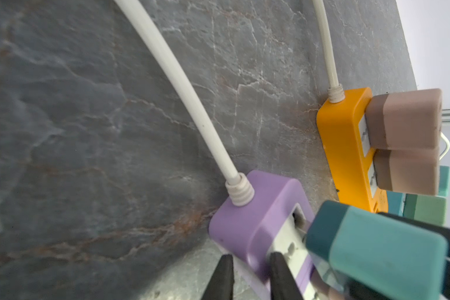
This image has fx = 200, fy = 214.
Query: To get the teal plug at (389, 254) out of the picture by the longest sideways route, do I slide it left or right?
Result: left
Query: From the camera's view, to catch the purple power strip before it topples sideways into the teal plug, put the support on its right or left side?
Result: right
